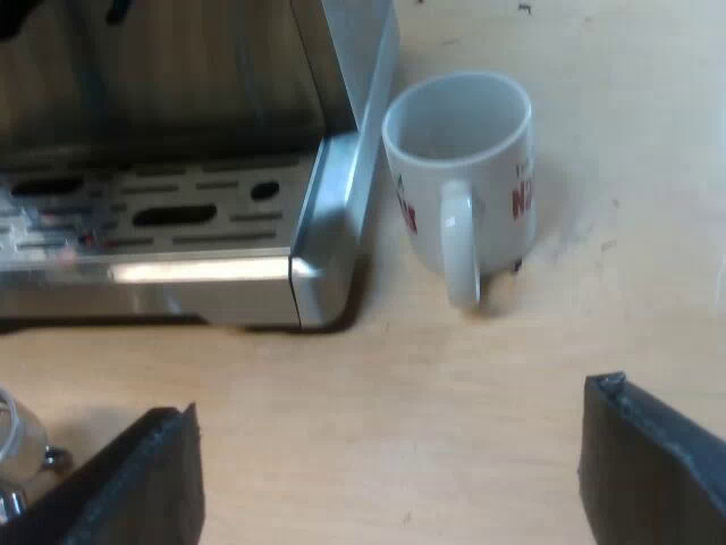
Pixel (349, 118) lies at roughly 18 in from the camera.
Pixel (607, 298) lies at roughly 16 in from the camera.
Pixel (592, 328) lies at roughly 15 in from the camera.
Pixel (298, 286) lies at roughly 15 in from the camera.
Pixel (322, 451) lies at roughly 15 in from the camera.
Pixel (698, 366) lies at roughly 14 in from the camera.
